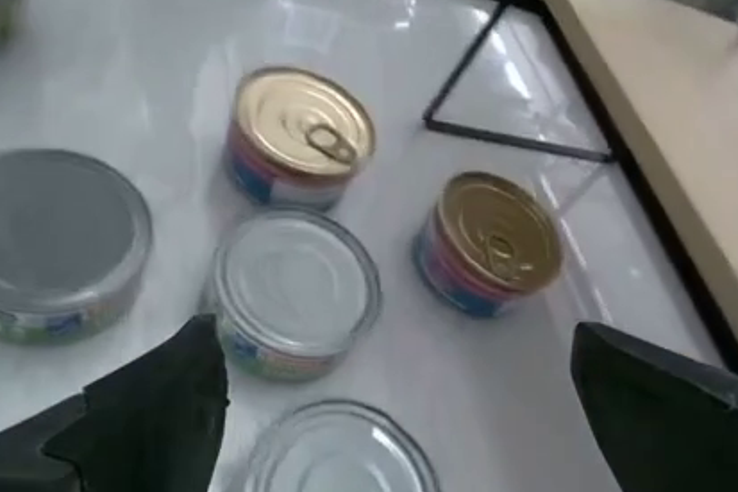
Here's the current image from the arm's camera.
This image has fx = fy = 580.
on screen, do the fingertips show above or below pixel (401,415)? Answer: above
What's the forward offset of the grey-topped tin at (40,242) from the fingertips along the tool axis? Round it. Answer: 14 cm
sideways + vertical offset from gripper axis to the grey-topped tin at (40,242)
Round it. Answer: left 15 cm, down 3 cm
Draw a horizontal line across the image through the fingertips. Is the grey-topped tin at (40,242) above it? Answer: yes
